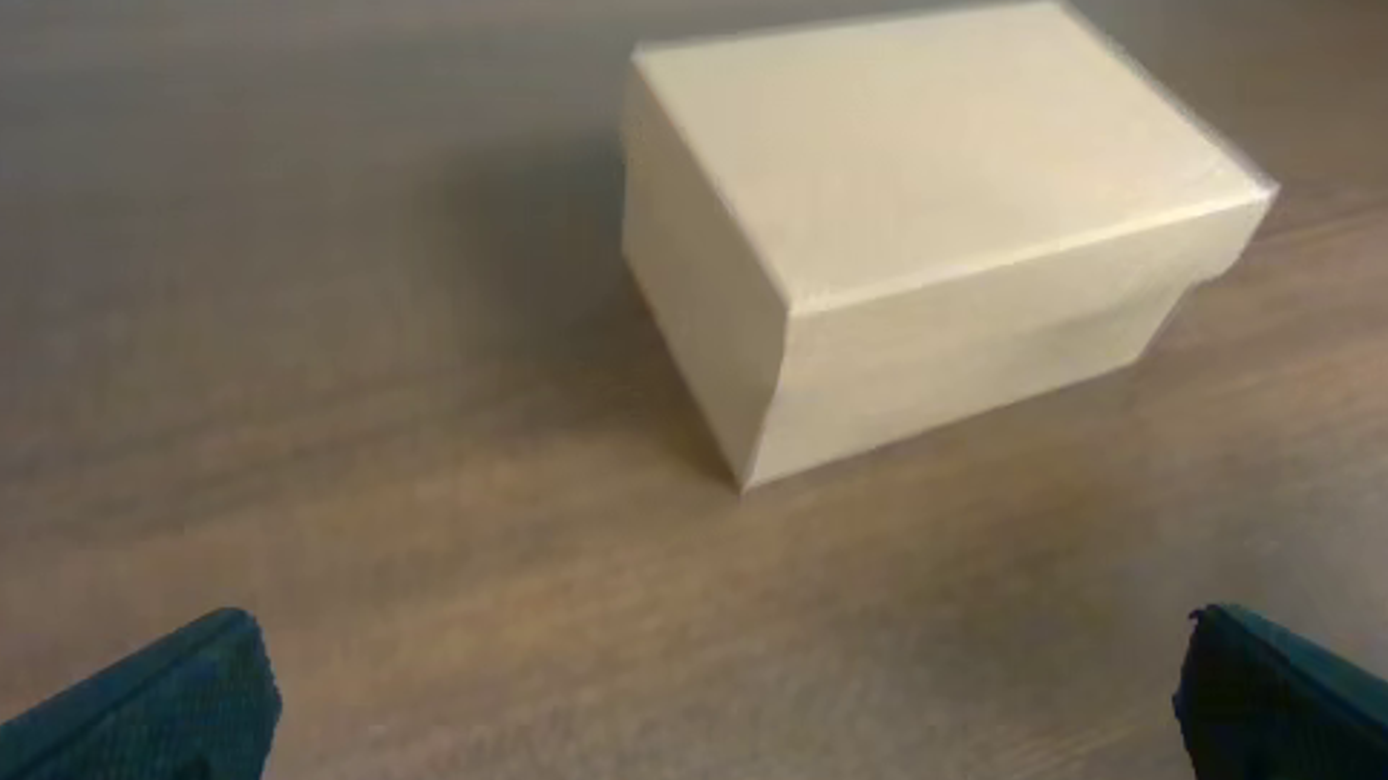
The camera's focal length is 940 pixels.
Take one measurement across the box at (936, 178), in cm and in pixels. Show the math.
Real size ≈ 15.8 cm
Opposite edges: (885, 19), (1008, 400)
Size in the image = √((1008 - 885)² + (400 - 19)²) = 400 px
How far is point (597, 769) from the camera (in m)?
0.27
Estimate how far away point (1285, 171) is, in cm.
52.5
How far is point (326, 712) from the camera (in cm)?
27.1
